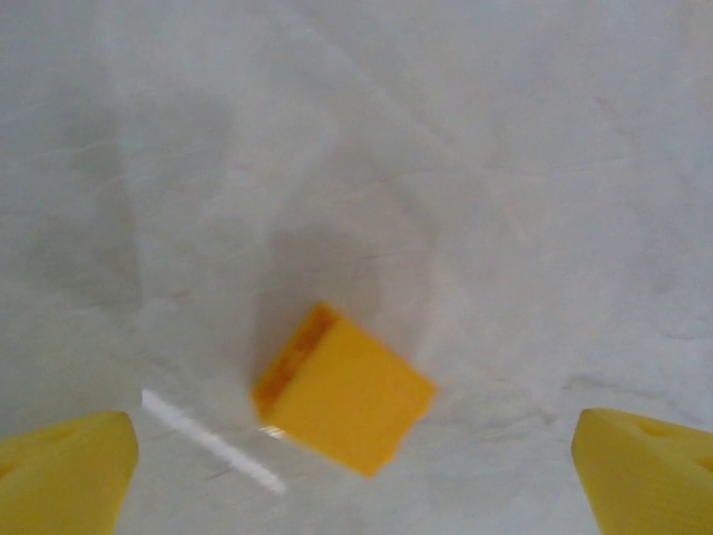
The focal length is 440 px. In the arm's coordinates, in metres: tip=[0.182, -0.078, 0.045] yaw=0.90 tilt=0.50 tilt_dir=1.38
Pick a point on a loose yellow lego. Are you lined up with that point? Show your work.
Loose yellow lego: at (343, 390)
Where the gripper would land: (328, 404)
Offset right in the picture ≈ 0.004 m
Offset up in the picture ≈ 0.003 m
Picture right, in the arm's axes = (cos(yaw), sin(yaw)) = (cos(0.90), sin(0.90)) = (0.622, 0.783)
Picture up, in the arm's axes = (-sin(yaw), cos(yaw)) = (-0.783, 0.622)
Move = offset right × picture right + offset up × picture up = 0.004 × (0.622, 0.783) + 0.003 × (-0.783, 0.622) = (0.000, 0.005) m
Target = tip + move = (0.182, -0.078) + (0.000, 0.005) = (0.182, -0.073) m
Length of the move = √(0.000² + 0.005²) = 0.005 m
Lined up (within 0.02 m)? 0.005 < 0.02, so yes
